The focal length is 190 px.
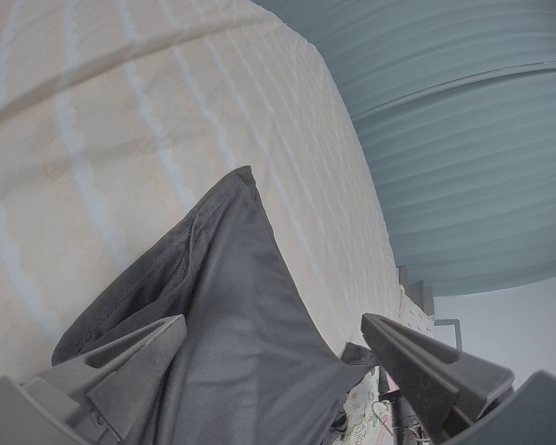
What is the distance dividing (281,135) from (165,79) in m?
0.213

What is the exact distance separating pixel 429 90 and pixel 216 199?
1.429 metres

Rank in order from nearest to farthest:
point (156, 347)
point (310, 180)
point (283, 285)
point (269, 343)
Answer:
point (156, 347) → point (269, 343) → point (283, 285) → point (310, 180)

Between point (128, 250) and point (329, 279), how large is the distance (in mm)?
344

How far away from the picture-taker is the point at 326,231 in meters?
0.400

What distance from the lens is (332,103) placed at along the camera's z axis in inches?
27.80

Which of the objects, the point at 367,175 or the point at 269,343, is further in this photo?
the point at 367,175

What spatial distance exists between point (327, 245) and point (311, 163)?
0.586 ft

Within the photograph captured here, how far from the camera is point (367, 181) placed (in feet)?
2.857

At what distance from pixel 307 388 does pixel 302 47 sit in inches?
41.21

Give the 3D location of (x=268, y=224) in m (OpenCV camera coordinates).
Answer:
(-0.012, 0.003, 0.258)

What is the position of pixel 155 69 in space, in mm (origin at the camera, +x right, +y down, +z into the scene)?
(-137, -174, 159)

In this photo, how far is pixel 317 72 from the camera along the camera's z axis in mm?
662

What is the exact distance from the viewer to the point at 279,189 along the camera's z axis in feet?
0.974

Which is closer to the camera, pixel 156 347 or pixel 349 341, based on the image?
pixel 156 347

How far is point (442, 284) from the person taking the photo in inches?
53.94

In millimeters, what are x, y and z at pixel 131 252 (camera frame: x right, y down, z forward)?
(-115, 23, 127)

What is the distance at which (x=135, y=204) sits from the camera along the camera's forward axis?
0.136 m

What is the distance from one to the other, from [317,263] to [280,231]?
0.116 m

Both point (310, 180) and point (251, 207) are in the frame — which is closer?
point (251, 207)

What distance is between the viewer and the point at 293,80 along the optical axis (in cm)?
44.6

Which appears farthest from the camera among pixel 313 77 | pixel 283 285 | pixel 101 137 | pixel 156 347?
pixel 313 77

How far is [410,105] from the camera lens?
0.969m
